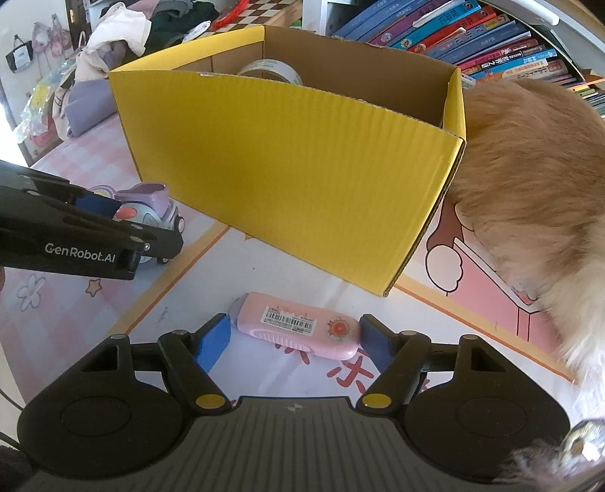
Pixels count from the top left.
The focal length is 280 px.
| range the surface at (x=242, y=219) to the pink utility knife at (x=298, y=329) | 8.9 centimeters. |
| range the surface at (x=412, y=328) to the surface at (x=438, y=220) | 11.0 centimeters. |
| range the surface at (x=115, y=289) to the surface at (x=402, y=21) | 57.5 centimeters. |
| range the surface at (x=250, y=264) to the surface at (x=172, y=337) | 10.3 centimeters. |
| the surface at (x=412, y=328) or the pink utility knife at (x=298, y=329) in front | The pink utility knife at (x=298, y=329). |
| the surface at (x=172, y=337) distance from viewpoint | 9.0 centimeters. |
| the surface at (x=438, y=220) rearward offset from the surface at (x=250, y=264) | 3.5 centimeters. |
